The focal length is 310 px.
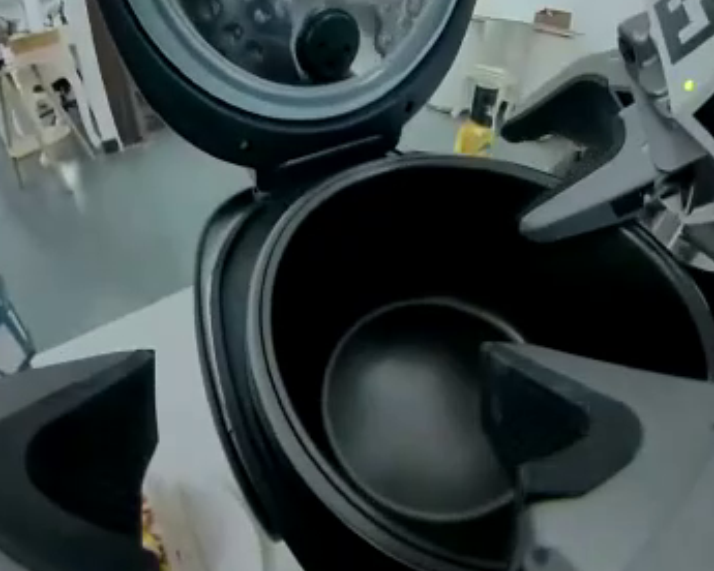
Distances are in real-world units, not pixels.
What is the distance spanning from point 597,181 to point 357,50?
16.8 cm

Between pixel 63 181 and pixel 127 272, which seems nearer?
pixel 127 272

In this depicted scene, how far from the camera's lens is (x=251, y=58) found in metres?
0.13

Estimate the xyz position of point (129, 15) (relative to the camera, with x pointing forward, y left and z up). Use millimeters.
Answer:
(76, 93, 105)

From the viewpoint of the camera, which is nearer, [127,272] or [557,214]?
[557,214]

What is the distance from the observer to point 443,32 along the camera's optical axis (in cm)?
18.6

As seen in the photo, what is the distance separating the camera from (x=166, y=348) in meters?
0.32

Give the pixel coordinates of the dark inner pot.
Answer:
[431, 398]

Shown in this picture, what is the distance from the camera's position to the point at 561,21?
1338 millimetres

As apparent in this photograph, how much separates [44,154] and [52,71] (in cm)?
57.0

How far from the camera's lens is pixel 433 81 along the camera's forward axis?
213 millimetres

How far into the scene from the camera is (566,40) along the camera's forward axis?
52.40 inches

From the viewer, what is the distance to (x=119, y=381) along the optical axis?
6.6cm

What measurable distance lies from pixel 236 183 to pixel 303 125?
143.6 centimetres

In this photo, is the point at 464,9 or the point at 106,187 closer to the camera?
the point at 464,9

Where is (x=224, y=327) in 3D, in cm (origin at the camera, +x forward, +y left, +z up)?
(13.7, 5.9, -2.1)

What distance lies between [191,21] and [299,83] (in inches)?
3.01

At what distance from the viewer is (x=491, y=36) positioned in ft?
6.05
